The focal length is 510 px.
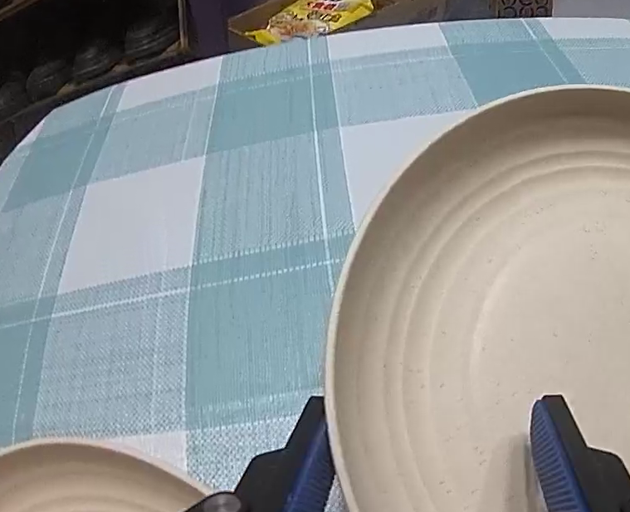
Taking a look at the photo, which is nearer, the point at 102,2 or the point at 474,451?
the point at 474,451

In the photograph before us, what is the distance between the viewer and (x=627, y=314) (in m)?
0.133

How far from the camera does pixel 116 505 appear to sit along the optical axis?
0.478ft

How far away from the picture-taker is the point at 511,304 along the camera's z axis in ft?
0.462

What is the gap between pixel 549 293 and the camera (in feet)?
0.461

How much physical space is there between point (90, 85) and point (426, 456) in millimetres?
913

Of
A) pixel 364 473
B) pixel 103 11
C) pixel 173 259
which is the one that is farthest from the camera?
pixel 103 11

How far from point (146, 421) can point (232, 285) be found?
0.064m

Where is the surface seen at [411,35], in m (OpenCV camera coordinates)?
(0.057, -0.144, 0.306)

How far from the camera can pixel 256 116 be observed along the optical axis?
0.274 m

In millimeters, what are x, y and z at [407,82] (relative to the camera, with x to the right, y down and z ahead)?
(48, -97, 271)

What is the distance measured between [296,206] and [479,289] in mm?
104

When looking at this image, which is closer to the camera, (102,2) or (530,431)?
(530,431)

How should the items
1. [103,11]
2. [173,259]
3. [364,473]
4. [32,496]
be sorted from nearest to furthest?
[364,473]
[32,496]
[173,259]
[103,11]

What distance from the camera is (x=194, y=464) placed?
16.0cm

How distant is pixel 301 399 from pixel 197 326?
0.053m

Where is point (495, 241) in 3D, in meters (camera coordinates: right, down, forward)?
(0.055, -0.005, 0.148)

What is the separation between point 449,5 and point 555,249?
0.857 metres

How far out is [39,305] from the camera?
22.0cm

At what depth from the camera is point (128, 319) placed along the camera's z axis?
8.00 inches

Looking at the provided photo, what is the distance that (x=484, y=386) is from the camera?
0.130 m

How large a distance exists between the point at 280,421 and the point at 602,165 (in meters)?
0.140
